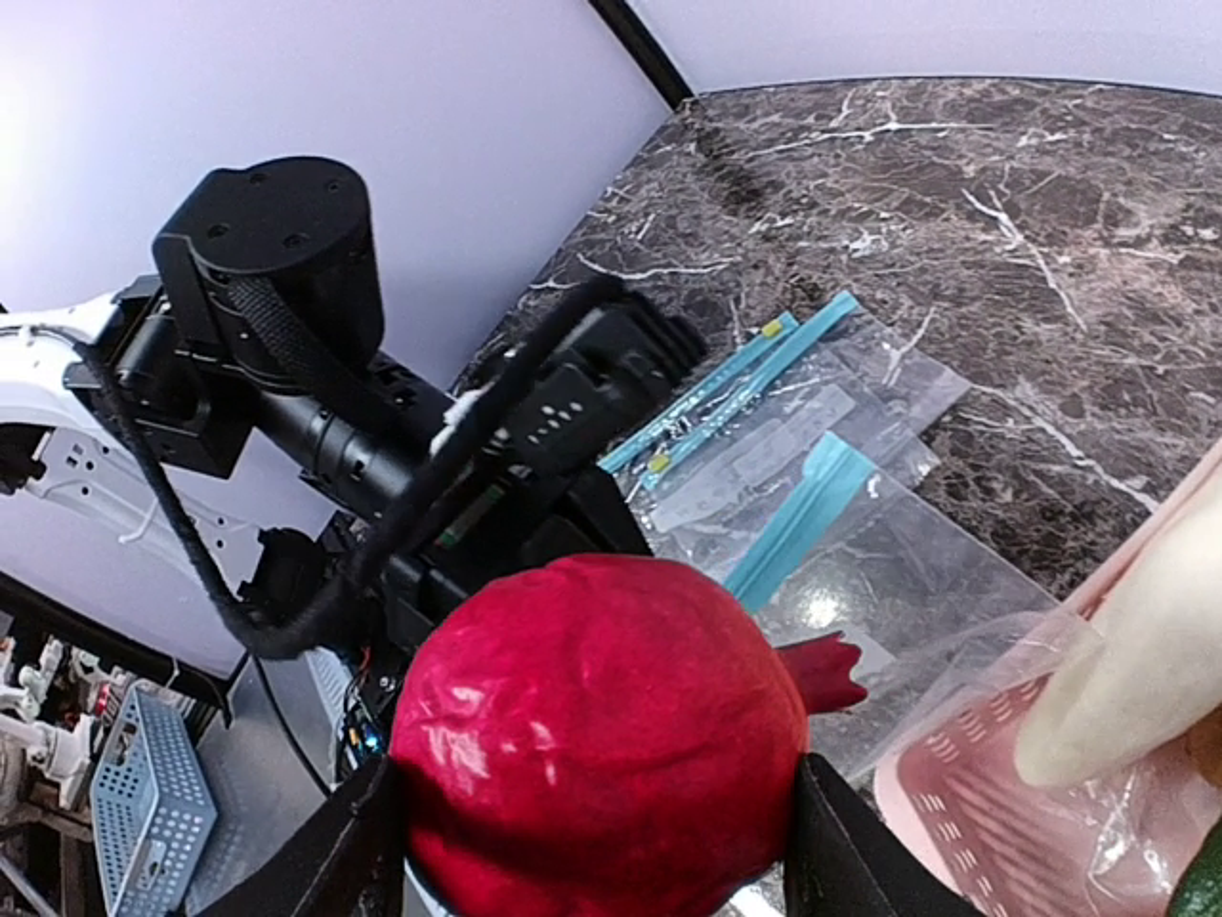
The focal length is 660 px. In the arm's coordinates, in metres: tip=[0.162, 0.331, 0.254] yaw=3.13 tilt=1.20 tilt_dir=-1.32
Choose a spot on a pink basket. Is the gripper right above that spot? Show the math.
Pink basket: pixel (1012, 845)
Spot straight below the gripper: (595, 792)
Offset right in the image ≈ 0.054 m
Offset up in the image ≈ -0.017 m
Image right, in the arm's axes = (cos(yaw), sin(yaw)) = (cos(3.13), sin(3.13)) = (-1.000, 0.012)
Image up, in the arm's axes = (-sin(yaw), cos(yaw)) = (-0.012, -1.000)
Move = offset right × image right + offset up × image up = 0.054 × (-1.000, 0.012) + (-0.017) × (-0.012, -1.000) = (-0.054, 0.018) m
Target = tip + move = (0.162, 0.331) + (-0.054, 0.018) = (0.108, 0.349) m
Length of the move = √((-0.054)² + 0.018²) = 0.057 m
Lined up (within 0.02 m)? 0.057 ≥ 0.02, so no
